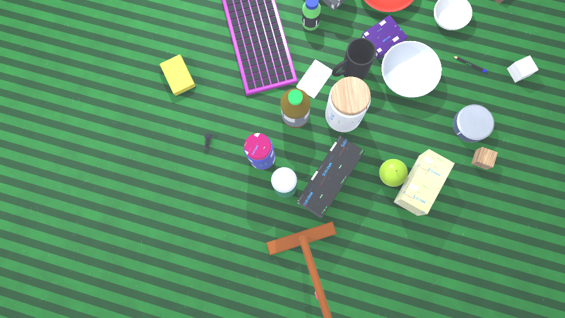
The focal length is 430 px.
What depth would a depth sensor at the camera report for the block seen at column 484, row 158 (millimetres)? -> 977
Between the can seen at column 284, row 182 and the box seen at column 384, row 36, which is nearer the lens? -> can
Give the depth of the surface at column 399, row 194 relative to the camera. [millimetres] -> 986
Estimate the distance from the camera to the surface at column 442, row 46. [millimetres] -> 1066
